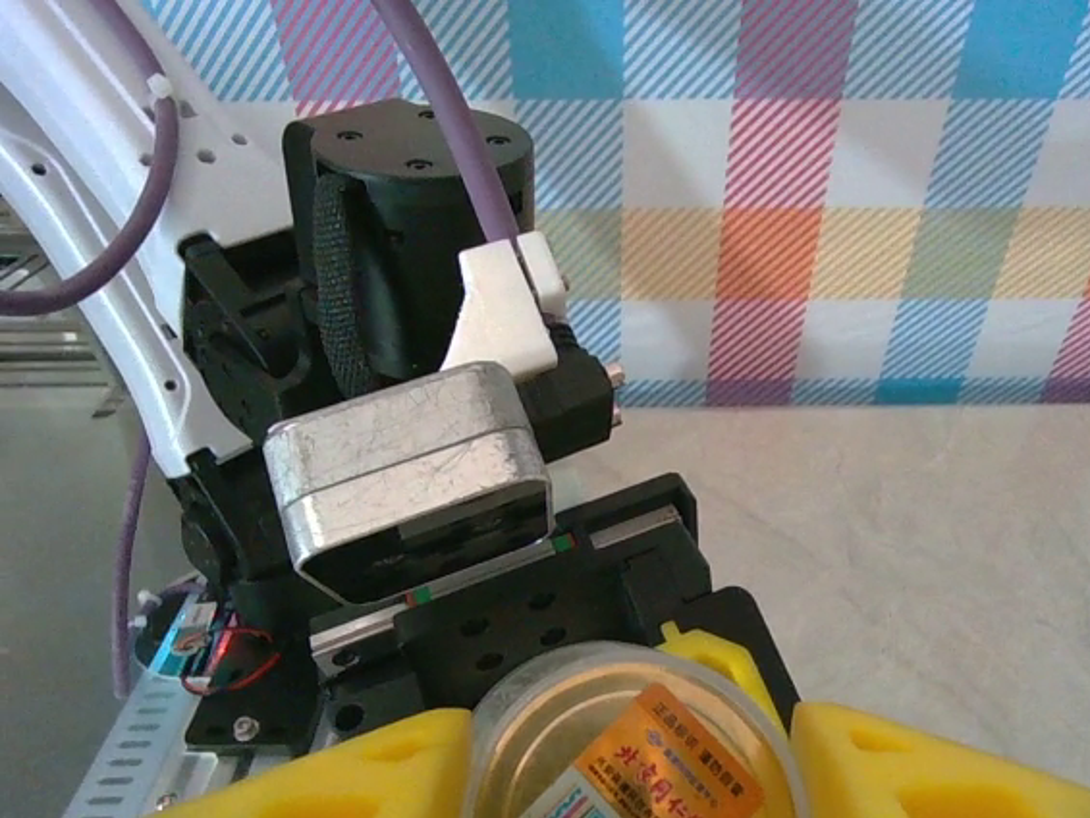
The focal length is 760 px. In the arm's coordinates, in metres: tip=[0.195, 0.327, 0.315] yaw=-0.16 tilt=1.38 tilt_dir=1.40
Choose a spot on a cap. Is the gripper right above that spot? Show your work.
Cap: pixel (627, 782)
Going straight down, the gripper lands at: (620, 751)
Error right in the image ~ 0.000 m
Error up in the image ~ -0.007 m
Image right, in the arm's axes = (cos(yaw), sin(yaw)) = (cos(-0.16), sin(-0.16)) = (0.987, -0.159)
Image up, in the arm's axes = (-sin(yaw), cos(yaw)) = (0.159, 0.987)
Move = error right * image right + error up * image up = 0.000 * (0.987, -0.159) + (-0.007) * (0.159, 0.987) = (-0.001, -0.007) m
New position = tip + move = (0.195, 0.327) + (-0.001, -0.007) = (0.194, 0.320) m
Length of the move = sqrt((-0.001)**2 + (-0.007)**2) = 0.007 m
Lined up (within 0.02 m)? 0.007 < 0.02, so yes
